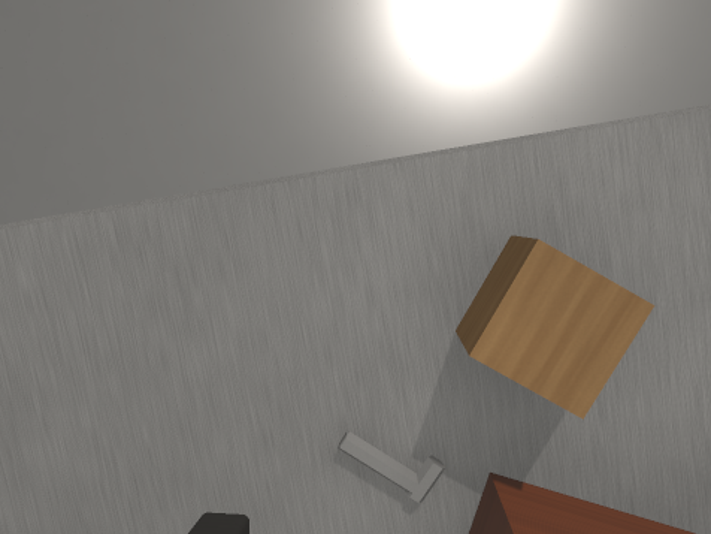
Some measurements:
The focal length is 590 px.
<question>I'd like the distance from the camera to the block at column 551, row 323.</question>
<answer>169 mm.</answer>
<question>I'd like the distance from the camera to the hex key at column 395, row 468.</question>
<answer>209 mm.</answer>
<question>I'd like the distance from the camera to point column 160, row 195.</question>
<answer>1121 mm.</answer>
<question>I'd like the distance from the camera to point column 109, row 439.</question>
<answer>221 mm.</answer>
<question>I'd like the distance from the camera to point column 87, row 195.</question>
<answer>1129 mm.</answer>
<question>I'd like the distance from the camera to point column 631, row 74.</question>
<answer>1050 mm.</answer>
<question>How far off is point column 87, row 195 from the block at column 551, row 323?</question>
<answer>1117 mm.</answer>
